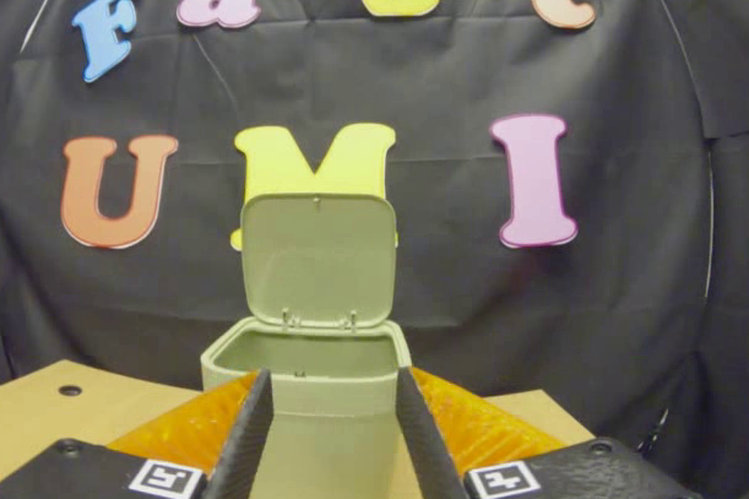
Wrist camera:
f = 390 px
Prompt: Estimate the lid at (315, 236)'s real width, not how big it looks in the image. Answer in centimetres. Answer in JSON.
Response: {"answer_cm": 19.8}

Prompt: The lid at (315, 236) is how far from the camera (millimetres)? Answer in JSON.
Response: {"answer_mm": 492}

